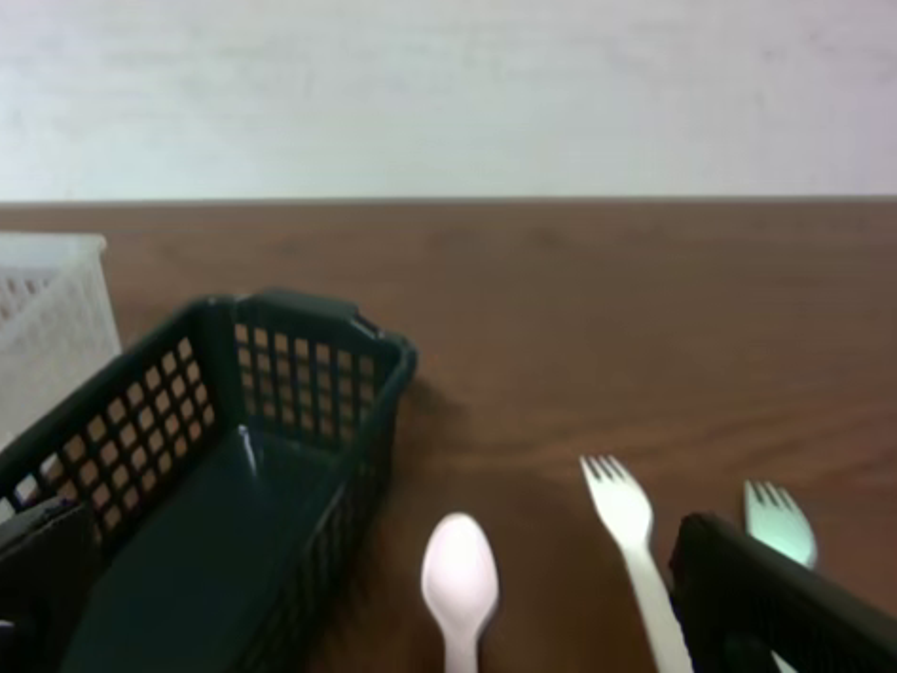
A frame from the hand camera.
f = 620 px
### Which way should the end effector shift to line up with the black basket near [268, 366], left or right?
left

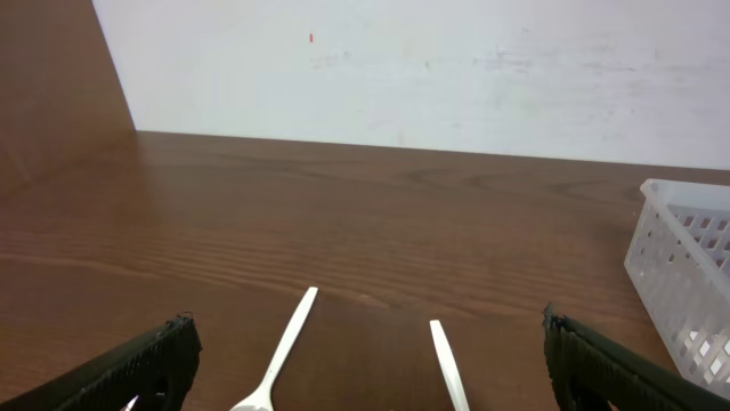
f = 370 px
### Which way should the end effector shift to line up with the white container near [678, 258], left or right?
right

